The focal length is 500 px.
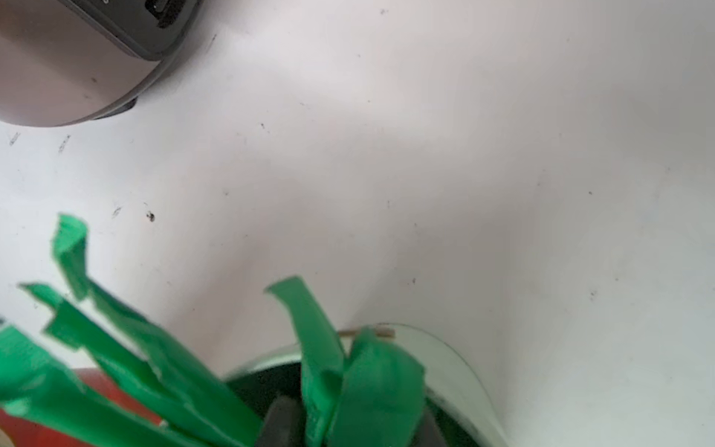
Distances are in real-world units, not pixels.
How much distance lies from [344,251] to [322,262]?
0.01 m

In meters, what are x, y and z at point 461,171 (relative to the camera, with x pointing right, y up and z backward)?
(0.058, 0.029, -0.281)

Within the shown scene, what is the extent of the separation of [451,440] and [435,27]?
0.769 feet

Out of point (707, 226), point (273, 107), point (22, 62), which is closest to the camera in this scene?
point (22, 62)

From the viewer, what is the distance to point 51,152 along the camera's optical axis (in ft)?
1.07

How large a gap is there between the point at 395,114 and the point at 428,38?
49mm

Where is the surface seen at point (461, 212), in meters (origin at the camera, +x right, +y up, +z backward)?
(0.056, 0.008, -0.278)

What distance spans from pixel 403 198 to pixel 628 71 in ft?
0.46

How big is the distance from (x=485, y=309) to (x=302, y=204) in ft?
0.37

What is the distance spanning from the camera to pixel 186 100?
0.32 m

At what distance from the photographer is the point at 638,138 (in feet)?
0.88

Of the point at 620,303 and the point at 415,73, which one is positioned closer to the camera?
the point at 620,303

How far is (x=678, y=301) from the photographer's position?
0.839 feet

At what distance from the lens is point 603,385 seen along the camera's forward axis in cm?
25.7

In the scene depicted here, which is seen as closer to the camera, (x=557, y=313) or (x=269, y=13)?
(x=557, y=313)

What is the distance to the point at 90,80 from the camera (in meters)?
0.26

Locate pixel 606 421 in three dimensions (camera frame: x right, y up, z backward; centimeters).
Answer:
(11.7, -8.4, -25.5)

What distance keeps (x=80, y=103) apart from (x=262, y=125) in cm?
10.3

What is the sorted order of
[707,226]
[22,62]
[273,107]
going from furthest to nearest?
[273,107]
[707,226]
[22,62]

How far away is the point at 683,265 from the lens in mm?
257

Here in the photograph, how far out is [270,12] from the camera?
1.029 ft

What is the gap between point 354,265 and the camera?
0.28 m
